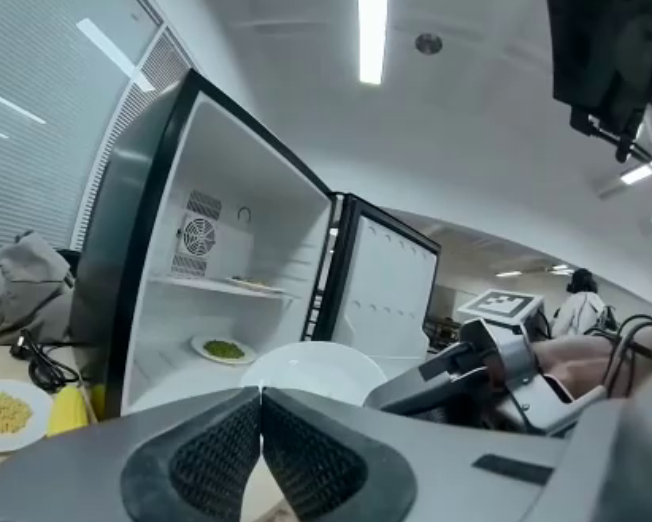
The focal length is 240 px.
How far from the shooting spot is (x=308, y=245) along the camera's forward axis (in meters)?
0.553

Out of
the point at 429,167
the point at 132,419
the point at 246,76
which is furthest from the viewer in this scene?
the point at 429,167

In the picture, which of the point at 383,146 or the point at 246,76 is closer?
the point at 246,76

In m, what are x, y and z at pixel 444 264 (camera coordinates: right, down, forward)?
(2.069, 0.047, 4.194)

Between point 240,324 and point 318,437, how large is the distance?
0.570 meters

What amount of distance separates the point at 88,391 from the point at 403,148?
11.346 ft

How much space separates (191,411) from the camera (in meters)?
0.069

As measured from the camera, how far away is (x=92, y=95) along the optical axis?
0.668 metres

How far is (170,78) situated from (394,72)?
2.515 meters

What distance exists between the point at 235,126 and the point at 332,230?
0.312 m

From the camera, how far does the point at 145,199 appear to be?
19.4cm

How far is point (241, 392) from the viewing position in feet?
0.299

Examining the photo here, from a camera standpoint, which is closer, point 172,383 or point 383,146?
point 172,383

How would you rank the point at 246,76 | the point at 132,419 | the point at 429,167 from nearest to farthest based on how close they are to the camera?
1. the point at 132,419
2. the point at 246,76
3. the point at 429,167

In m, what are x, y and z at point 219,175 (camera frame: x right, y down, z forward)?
(-0.215, -0.185, 0.452)

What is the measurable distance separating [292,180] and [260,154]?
0.326 ft

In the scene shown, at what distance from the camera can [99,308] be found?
0.680 ft

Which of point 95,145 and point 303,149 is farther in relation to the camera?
point 303,149

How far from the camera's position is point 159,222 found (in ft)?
0.703

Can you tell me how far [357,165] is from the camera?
118.46 inches

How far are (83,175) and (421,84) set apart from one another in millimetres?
3482

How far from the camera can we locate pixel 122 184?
23.7cm

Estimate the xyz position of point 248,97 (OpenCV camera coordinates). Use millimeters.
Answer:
(-746, -1805, 2234)
